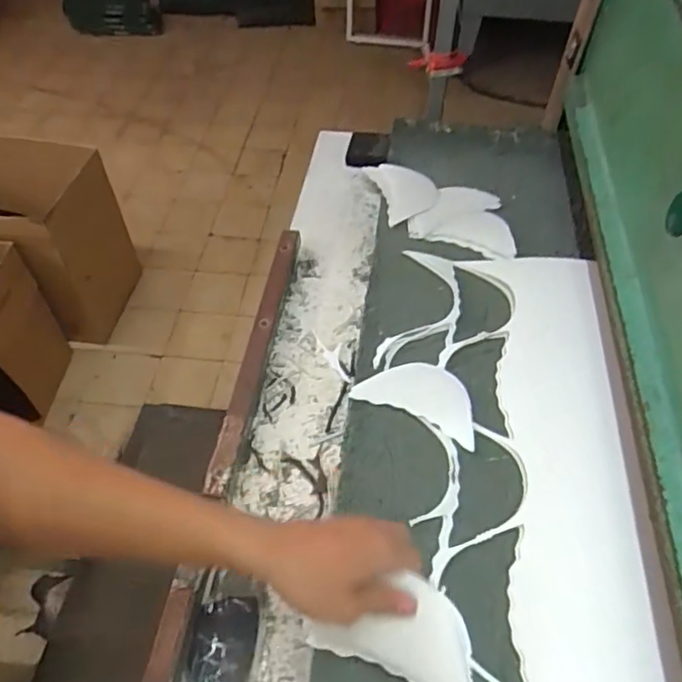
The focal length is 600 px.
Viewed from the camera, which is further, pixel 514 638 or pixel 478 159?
pixel 478 159

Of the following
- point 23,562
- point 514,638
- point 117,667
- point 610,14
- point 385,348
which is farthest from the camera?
point 23,562

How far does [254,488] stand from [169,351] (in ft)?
4.97

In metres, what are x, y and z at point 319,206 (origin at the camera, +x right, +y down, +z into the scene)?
(-0.031, -0.198, 0.881)

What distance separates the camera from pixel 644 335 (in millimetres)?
562

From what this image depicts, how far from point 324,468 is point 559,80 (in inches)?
29.47

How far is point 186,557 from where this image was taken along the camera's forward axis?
405 millimetres

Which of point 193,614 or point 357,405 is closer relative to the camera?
point 193,614

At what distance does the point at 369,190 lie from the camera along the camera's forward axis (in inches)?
35.42

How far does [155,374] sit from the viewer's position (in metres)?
2.00

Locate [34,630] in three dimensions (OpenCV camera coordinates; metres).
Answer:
(-0.758, 0.716, 1.482)

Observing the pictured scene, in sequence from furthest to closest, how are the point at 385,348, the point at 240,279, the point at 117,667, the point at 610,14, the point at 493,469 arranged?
1. the point at 240,279
2. the point at 117,667
3. the point at 610,14
4. the point at 385,348
5. the point at 493,469

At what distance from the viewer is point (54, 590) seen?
1.53 meters

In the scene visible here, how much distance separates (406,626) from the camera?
463 mm

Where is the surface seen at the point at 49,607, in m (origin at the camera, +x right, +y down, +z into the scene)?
(-0.739, 0.673, 1.516)

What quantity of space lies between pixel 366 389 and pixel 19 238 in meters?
1.53

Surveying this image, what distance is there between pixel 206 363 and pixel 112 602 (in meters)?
0.78

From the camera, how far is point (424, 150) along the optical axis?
0.91 metres

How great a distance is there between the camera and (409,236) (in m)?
0.80

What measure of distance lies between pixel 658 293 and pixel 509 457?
21.1cm

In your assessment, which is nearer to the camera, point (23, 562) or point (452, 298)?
point (452, 298)

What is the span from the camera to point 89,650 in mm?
1442

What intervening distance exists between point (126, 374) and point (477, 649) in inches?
69.12
